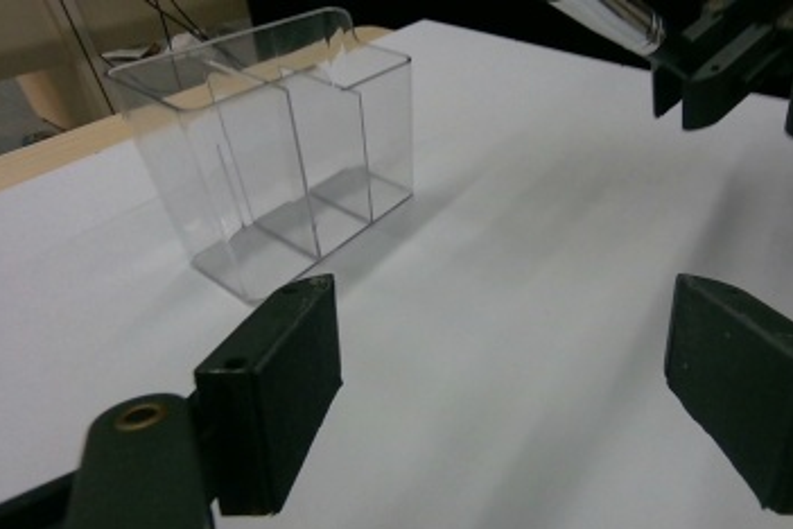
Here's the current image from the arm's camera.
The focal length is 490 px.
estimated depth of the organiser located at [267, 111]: 20 centimeters.
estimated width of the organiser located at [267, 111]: 13 centimeters.
